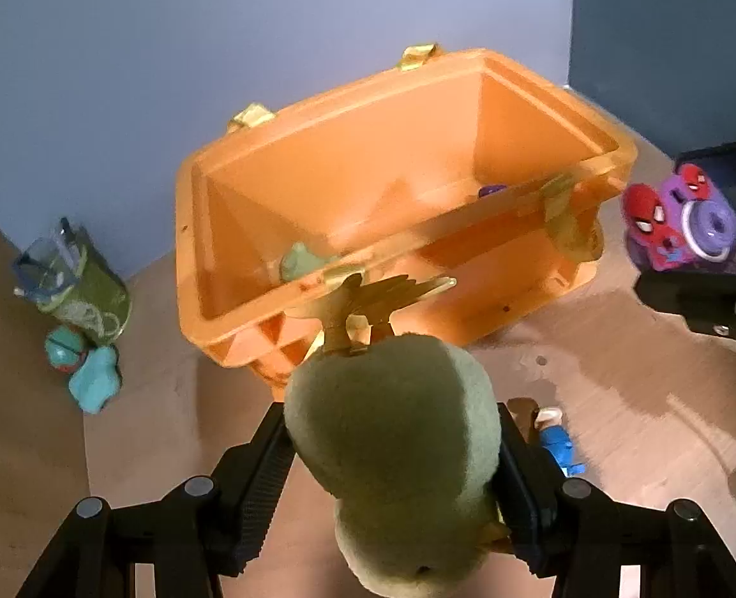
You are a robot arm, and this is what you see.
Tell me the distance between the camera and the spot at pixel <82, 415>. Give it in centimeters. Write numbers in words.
Thirty-five centimetres.
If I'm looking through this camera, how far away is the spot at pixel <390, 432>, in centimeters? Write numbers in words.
Nine centimetres.
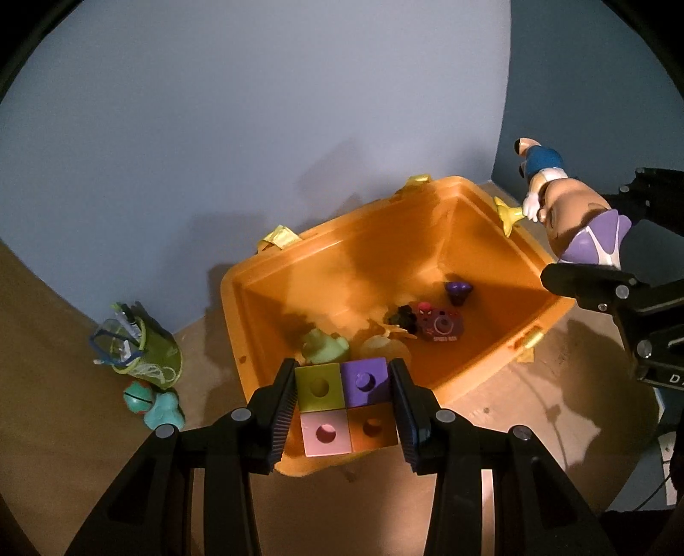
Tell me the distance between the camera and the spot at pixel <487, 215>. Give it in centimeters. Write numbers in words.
Twenty-four centimetres.
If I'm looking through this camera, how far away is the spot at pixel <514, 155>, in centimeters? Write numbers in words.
Thirty-seven centimetres.
